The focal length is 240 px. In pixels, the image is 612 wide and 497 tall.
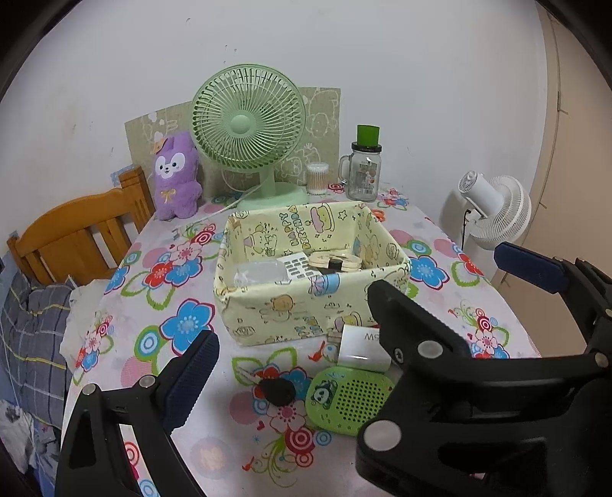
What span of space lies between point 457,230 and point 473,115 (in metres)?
0.511

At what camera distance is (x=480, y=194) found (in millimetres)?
570

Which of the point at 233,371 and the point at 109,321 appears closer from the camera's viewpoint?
the point at 233,371

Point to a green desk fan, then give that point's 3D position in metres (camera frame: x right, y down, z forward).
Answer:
[249,126], at (-0.100, -0.237, 0.337)

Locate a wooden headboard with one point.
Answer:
[77, 233]

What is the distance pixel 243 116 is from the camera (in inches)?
12.68

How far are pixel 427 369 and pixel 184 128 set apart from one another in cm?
67.9

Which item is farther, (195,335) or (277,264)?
(195,335)

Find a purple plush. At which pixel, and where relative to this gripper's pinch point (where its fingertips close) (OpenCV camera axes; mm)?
(176, 176), offset (-316, -252, 339)

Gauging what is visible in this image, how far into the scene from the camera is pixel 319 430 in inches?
7.45

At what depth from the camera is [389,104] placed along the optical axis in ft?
1.742

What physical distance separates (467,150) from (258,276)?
2.889ft

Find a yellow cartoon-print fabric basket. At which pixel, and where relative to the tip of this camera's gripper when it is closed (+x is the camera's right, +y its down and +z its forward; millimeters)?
(287, 314), offset (-20, 11, 97)

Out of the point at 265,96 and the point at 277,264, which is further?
the point at 265,96

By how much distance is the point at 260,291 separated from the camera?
0.656 feet

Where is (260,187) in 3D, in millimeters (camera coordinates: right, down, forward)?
(-113, -189, 526)

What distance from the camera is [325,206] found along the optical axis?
1.078 feet

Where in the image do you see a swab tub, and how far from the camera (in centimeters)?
(318,178), 56.7 centimeters

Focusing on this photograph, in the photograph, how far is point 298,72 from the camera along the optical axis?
0.446 meters

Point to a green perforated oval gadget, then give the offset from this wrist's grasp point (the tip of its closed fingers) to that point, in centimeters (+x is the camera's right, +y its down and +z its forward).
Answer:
[348,401], offset (4.1, 10.1, 7.8)

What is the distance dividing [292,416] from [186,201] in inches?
20.33

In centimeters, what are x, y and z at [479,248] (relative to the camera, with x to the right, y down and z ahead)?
(91.4, -10.2, 101.6)

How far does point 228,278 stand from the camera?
8.93 inches
